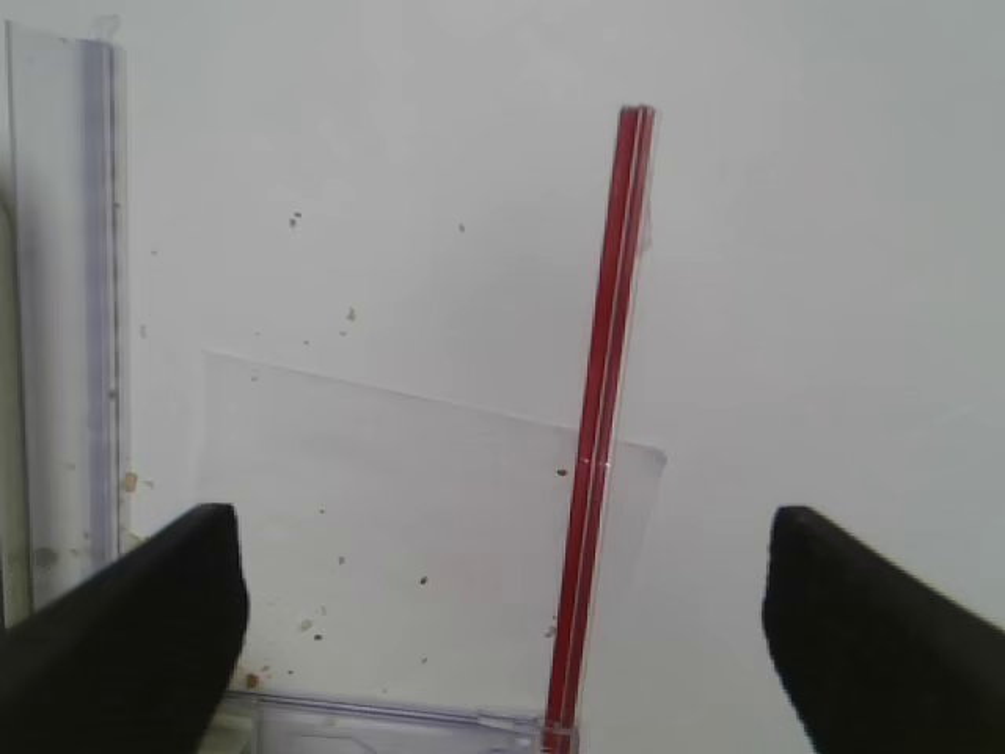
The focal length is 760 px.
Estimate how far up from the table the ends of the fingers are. I'd estimate 13.6 centimeters.
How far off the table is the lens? It's 24.5 centimeters up.
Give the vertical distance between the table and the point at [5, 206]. It's 0.0 centimeters up.
